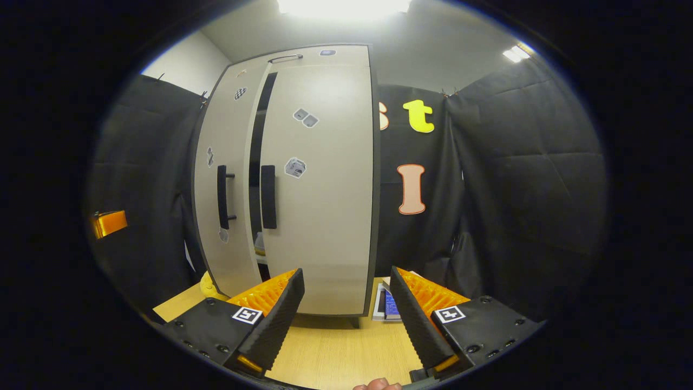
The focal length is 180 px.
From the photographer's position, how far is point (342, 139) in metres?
0.319

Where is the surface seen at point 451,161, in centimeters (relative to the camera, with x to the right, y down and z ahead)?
(61.1, -24.7, 86.0)

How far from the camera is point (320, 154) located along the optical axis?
314mm

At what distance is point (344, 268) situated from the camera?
35.4 centimetres

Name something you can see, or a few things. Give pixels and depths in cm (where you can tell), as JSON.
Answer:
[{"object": "table", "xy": [335, 346]}, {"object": "flat printed sheet", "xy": [389, 303], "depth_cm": 51.5}]

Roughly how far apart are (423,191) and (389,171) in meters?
0.232

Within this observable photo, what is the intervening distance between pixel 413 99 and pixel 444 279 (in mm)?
1282

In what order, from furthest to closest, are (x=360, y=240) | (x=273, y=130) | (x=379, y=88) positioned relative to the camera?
(x=379, y=88), (x=360, y=240), (x=273, y=130)

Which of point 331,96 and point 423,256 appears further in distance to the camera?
point 423,256

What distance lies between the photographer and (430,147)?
867 mm

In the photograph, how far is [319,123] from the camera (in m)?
0.306

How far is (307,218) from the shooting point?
327 mm

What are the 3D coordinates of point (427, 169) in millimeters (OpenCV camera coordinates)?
(448, -186, 874)

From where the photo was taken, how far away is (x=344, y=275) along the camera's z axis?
1.168ft

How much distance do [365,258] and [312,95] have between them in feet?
1.366

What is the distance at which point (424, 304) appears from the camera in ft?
0.262

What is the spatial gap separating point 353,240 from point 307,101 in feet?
1.129

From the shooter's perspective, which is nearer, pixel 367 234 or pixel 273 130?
pixel 273 130
